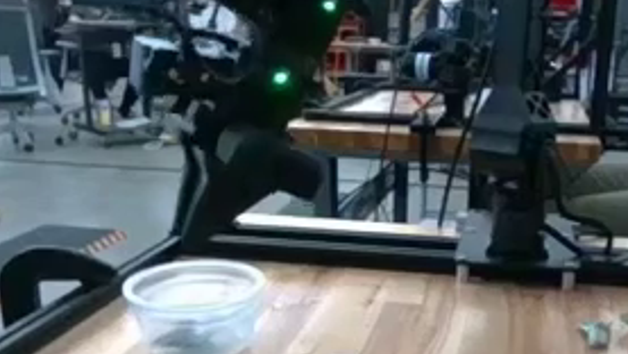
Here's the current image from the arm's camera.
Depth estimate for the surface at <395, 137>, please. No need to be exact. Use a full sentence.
Seen from the camera, the surface at <395, 137> lies at a depth of 1.7 m.
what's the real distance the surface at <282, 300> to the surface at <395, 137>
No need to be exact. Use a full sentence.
From the surface at <282, 300> to the surface at <395, 137> it is 1.0 m.
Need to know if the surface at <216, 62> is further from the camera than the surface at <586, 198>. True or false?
false
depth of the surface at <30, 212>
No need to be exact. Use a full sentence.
From the lens, the surface at <30, 212> is about 4.2 m away.
